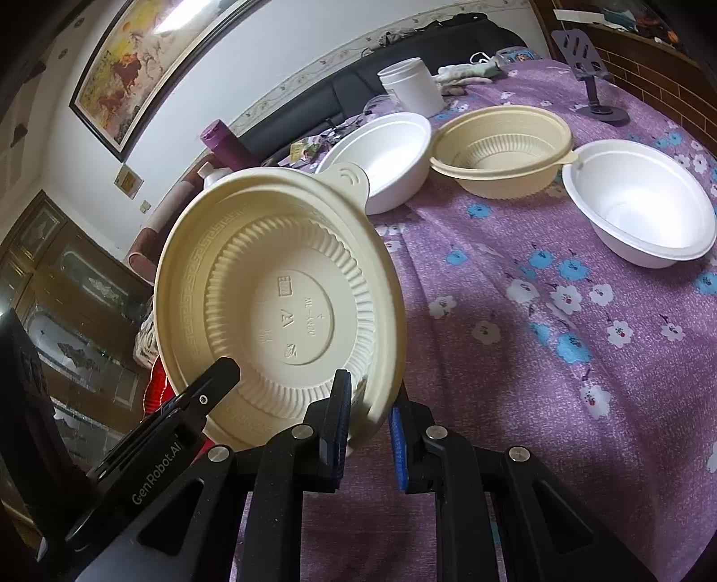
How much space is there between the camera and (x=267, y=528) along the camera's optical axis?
0.04 meters

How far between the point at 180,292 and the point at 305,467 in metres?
0.13

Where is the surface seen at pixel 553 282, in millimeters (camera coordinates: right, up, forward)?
(128, 17, 156)

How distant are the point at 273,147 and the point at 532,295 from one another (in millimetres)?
1651

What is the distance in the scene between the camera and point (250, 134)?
4.398 ft

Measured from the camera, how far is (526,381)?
138 mm

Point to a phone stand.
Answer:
(592, 81)

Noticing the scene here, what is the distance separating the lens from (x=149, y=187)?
1.70m

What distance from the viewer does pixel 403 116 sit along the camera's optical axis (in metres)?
0.26

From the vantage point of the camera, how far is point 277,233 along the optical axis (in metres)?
0.14

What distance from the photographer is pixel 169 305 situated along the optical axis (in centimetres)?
13.7

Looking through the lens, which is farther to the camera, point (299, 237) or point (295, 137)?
point (295, 137)

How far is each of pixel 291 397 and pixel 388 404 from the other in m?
0.08

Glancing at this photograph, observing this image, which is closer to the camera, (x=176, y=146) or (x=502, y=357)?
(x=502, y=357)

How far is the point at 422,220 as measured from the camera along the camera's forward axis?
0.831ft

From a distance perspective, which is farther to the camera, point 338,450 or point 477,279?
point 477,279

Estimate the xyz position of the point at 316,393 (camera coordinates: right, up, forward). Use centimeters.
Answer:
(-2.9, -5.0, 15.5)

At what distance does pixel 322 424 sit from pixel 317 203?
0.274ft
